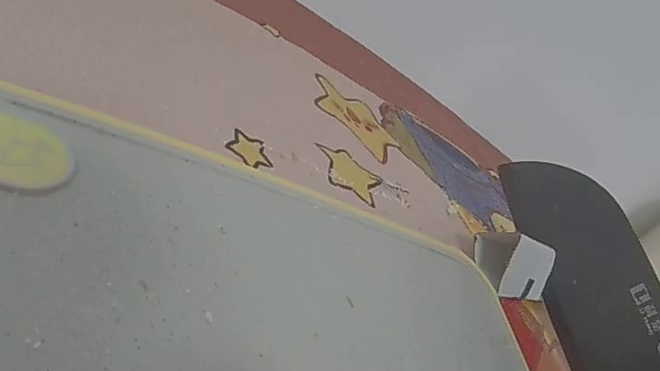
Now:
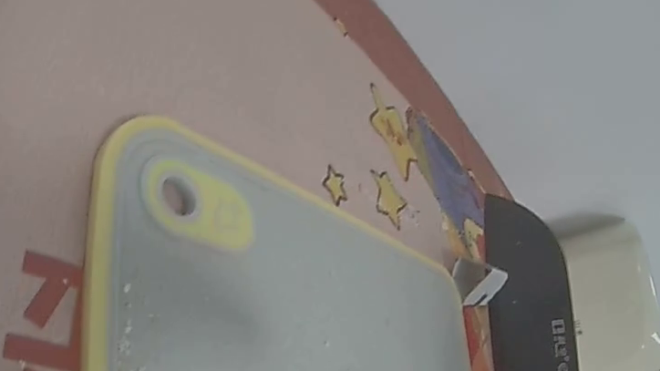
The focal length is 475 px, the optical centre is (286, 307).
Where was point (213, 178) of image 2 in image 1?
[11, 118]
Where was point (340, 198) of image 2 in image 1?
[259, 162]
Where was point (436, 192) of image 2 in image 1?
[436, 179]
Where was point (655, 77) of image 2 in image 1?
out of view
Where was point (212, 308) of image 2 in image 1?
out of view
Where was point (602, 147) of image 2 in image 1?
[638, 115]
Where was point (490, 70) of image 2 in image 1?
[480, 60]
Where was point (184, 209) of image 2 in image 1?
out of view
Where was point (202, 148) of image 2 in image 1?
[4, 93]
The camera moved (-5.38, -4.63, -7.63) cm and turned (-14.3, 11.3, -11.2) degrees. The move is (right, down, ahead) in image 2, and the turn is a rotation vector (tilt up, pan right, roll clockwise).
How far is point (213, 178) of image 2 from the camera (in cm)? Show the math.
Same point in image 1: (11, 118)
Lens distortion: too large to triangulate
Depth by eye ≈ 15.5 cm
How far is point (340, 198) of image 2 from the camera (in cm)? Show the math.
Same point in image 1: (259, 162)
Lens distortion: small
Without the rotation = (259, 162) rotated by (14.3, -11.3, 11.2) degrees = (200, 0)
Parallax in y = 0 - 198 = -198 px
Pixels from centre = 0 - 307 = -307 px
Depth = (focal length × move down - pixels from centre × move ahead) / parallax = (475 × (-4.63) - (-307) × (-7.63)) / (-198) = (-2199.25 - 2342.41) / (-198) = -4541.66 / (-198) = 22.9 cm
